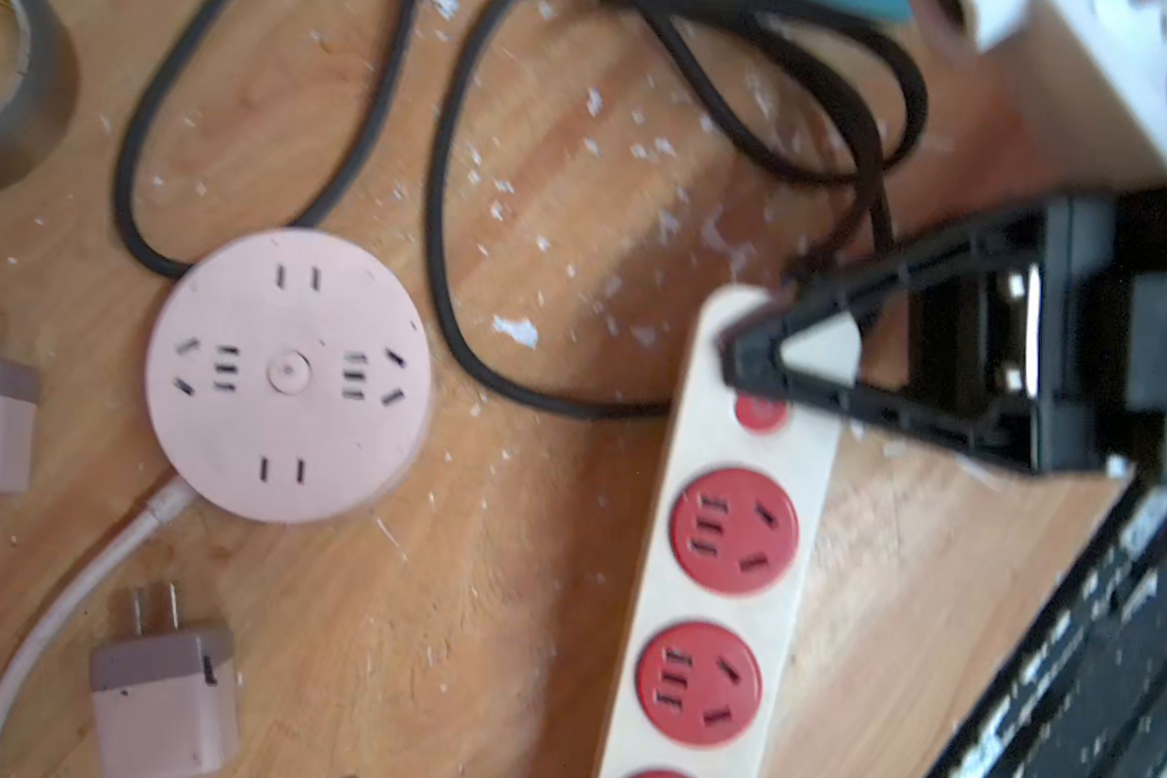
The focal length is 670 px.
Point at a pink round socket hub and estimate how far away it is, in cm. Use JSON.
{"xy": [285, 372], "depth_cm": 23.7}
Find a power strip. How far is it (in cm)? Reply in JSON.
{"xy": [753, 452], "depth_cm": 20.2}
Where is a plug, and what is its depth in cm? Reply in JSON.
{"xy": [159, 677], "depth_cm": 22.6}
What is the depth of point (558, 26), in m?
0.291
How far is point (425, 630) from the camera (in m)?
0.258
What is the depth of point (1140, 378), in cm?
15.5
